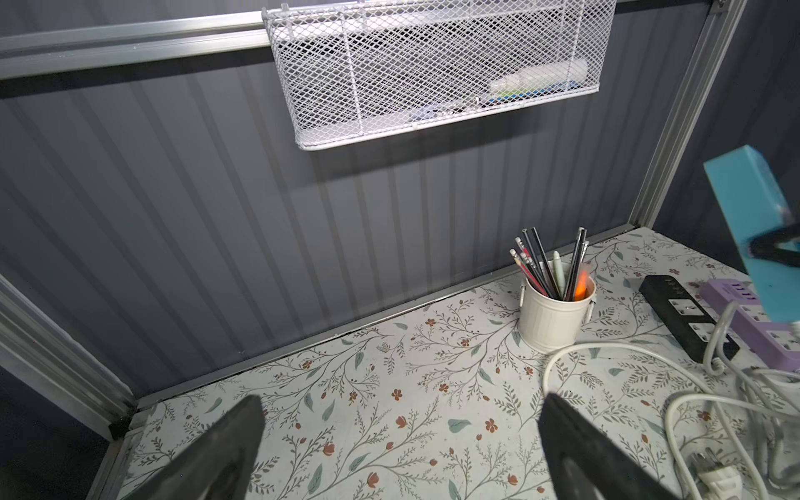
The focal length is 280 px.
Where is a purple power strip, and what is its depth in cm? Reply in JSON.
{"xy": [726, 290], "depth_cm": 48.3}
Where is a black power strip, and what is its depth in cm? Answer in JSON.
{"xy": [684, 316], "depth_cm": 45.3}
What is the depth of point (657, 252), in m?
0.620
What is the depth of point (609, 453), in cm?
6.9
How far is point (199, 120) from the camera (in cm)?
35.0
